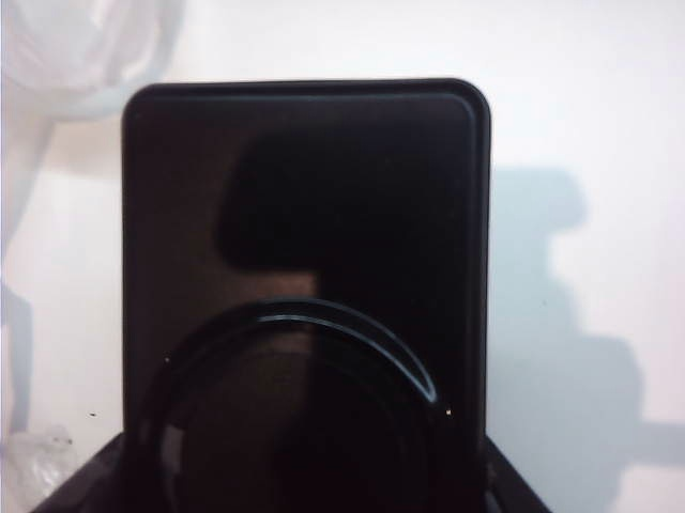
In camera coordinates, point (371, 57) has a depth of 22.0 centimeters.
The 3D distance between the power bank @ (305, 268) and point (654, 316) comes to 16.1 centimeters.
Of the power bank @ (305, 268) and point (93, 26), the one sitting further away is point (93, 26).
From where the picture was taken, point (599, 77) is about 19.7 centimeters away.
